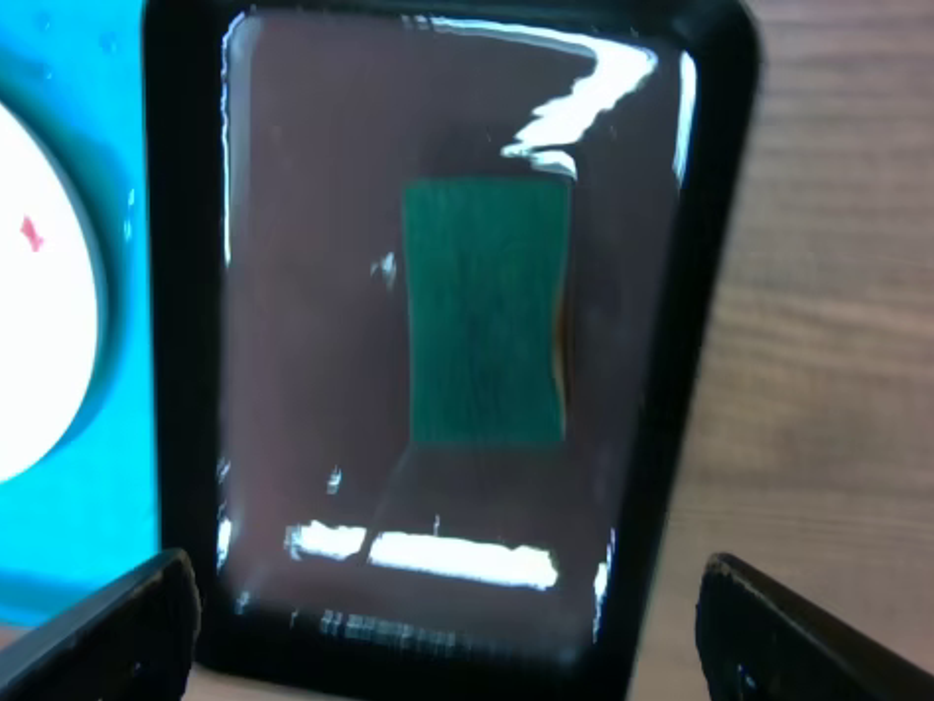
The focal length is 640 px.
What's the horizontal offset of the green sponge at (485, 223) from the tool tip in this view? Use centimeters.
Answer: Right 1.3 cm
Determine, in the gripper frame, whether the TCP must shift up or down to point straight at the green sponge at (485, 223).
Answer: Up
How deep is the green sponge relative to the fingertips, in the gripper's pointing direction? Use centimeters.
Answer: 13.6 cm
